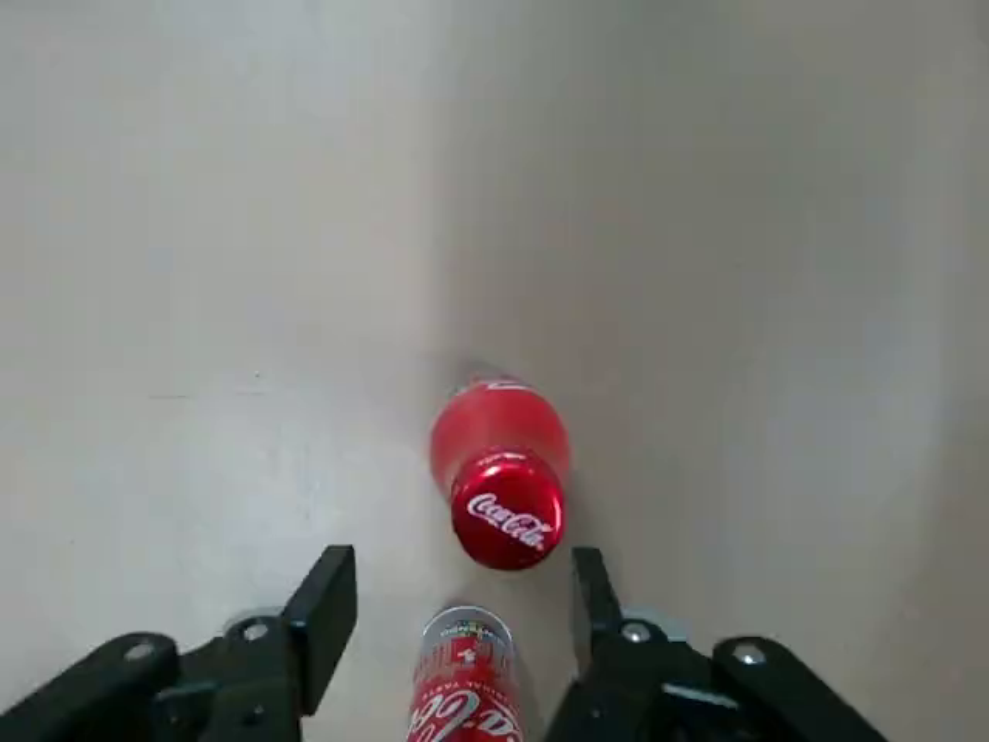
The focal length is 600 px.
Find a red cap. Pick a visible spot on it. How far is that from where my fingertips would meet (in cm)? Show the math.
Where the fingertips would meet: at (465, 574), depth ≈ 15.6 cm
Red cap: at (506, 495), depth ≈ 14.7 cm
Ahead = object depth - fingertip depth = 14.7 - 15.6 = -0.9 cm
Right of the fingertips ≈ 1.0 cm
Down from the fingertips ≈ -2.2 cm
Total distance = √(ahead² + right² + down²) = √((-0.9)² + 1.0² + (-2.2)²) = 2.6 cm
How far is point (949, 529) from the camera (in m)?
0.335
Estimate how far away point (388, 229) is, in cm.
31.8
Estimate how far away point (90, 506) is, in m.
0.325
